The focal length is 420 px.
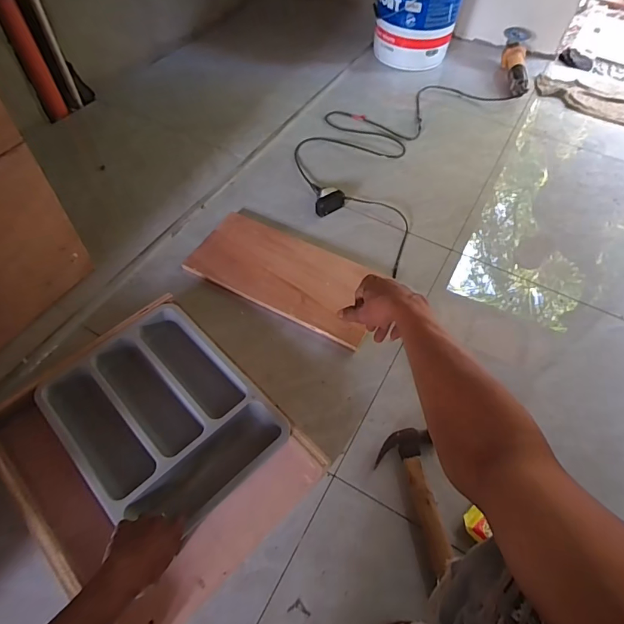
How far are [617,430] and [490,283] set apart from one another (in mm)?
362

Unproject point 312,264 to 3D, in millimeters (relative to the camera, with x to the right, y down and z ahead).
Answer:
(2, -106, 936)

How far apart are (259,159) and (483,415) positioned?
100.2cm

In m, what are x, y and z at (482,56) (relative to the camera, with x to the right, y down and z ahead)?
(0.635, -0.955, 1.563)

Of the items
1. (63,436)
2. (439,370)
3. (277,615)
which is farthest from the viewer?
(63,436)

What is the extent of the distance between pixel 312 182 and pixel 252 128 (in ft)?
0.840

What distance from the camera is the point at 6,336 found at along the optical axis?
89.7 cm

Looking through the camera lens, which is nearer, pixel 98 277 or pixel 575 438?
pixel 575 438

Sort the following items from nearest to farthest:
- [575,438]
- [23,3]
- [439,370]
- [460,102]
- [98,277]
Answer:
[439,370] → [575,438] → [98,277] → [23,3] → [460,102]

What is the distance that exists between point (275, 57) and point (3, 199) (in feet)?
4.587

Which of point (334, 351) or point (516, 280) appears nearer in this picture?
point (334, 351)

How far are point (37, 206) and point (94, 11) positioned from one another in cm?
81.7

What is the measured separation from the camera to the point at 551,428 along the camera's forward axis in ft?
2.559

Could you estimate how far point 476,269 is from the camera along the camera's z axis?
971 millimetres

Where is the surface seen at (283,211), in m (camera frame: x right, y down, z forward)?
(-0.071, -0.252, 1.048)

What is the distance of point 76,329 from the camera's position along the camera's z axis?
0.824 meters

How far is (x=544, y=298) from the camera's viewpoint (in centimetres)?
91.7

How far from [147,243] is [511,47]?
138.9 cm

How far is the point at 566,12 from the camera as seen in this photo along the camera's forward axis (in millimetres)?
1428

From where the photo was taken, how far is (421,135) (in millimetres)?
1264

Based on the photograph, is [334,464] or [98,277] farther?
[98,277]

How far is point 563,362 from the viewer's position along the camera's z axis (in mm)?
828

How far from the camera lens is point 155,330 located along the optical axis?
0.785 metres
